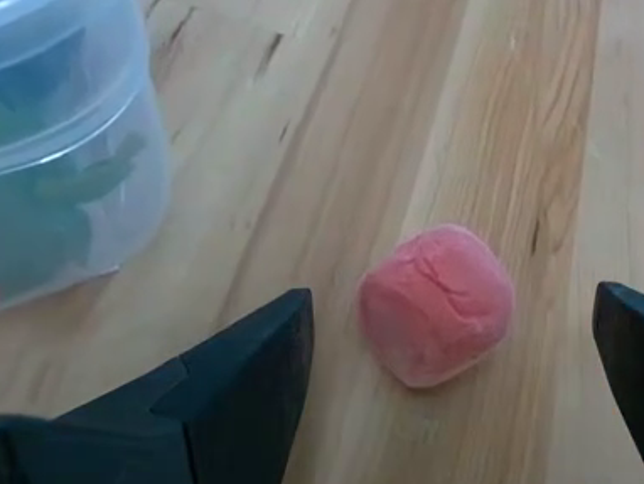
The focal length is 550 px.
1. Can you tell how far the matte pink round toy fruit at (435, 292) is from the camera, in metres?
Roughly 0.106 metres.
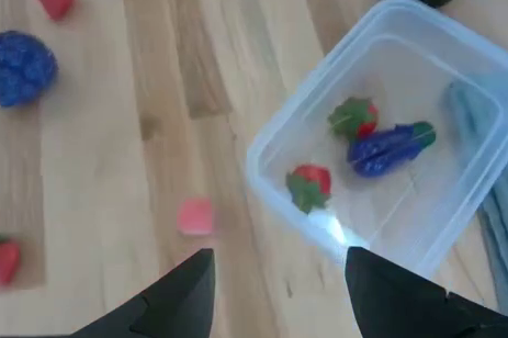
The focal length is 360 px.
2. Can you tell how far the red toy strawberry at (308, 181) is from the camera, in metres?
Roughly 0.274 metres.
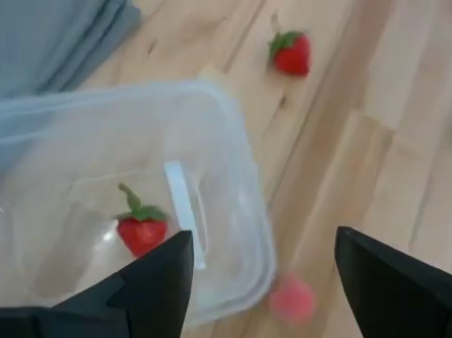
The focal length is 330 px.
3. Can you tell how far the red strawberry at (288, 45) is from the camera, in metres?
Roughly 0.263 metres.
